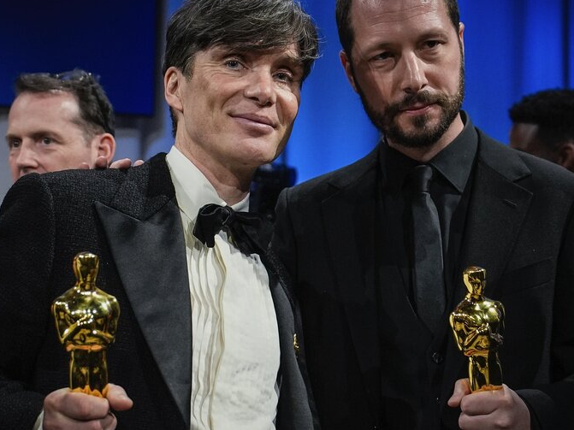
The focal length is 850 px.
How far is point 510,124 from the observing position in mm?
4231

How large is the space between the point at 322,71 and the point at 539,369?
2.40m

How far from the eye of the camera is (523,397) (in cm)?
157

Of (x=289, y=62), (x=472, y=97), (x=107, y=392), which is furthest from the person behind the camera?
(x=472, y=97)

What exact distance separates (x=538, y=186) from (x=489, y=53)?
7.97 feet

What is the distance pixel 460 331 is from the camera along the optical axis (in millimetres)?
1420

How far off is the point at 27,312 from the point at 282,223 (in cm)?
76

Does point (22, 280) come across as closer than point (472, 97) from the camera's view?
Yes

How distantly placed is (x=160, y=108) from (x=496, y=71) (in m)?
1.70

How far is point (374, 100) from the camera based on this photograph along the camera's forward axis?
2031 millimetres

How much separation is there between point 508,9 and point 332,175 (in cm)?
245

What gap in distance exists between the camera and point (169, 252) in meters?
1.65

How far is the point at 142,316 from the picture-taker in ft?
5.12

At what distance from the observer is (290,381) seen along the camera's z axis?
1.74 m

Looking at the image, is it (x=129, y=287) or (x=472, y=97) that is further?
(x=472, y=97)

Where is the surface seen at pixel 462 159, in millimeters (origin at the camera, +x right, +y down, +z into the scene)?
(419, -133, 2016)

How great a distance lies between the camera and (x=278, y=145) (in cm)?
185

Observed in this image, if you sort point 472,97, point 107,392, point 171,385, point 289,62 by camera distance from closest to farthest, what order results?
point 107,392 → point 171,385 → point 289,62 → point 472,97

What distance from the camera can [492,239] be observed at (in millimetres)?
1856

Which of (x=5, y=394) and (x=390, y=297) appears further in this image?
(x=390, y=297)

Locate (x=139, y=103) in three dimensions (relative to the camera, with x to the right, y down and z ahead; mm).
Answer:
(-619, -468, 3596)

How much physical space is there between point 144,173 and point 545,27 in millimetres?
3086

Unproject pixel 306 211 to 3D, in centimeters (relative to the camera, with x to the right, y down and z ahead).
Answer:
(5, -1, 210)
